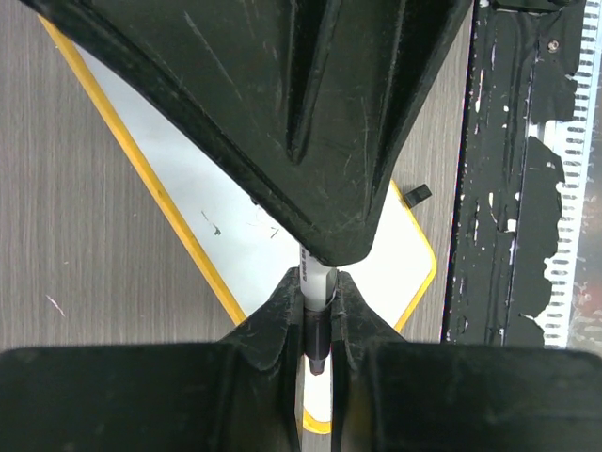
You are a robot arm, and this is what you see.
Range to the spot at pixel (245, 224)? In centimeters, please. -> 23.5 centimeters.
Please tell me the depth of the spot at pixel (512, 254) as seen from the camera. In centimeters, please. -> 39.5 centimeters.
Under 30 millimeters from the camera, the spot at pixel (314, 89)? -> No.
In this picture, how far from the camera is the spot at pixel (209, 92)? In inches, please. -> 2.4 inches.
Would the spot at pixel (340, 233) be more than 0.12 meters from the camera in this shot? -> No.
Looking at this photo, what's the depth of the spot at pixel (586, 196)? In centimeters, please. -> 39.1 centimeters.
